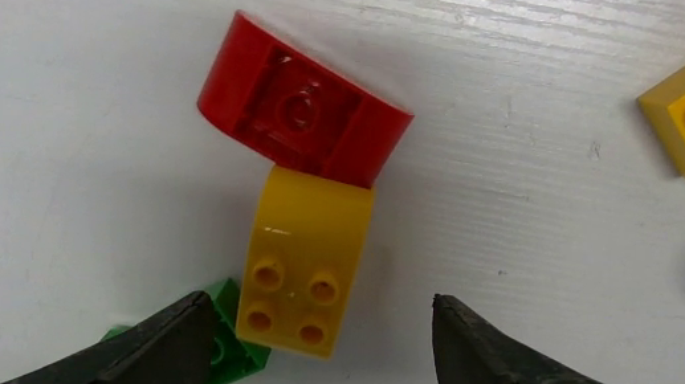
Q1. What length does the yellow lego at (304, 262) have?
A1. ~2.2 in

Q2. dist the yellow lego at (304, 262) to the red curved lego at (304, 103)?
A2. ~1.9 in

Q3. What's the distance to the yellow lego at (304, 262) from the camera position?
A3. ~5.9 in

Q4. Is the yellow lego at (304, 262) small enough across to fit a 2 in opening?
A4. yes

Q5. For this image, determine the depth of the red curved lego at (304, 103).
A5. ~6.1 in

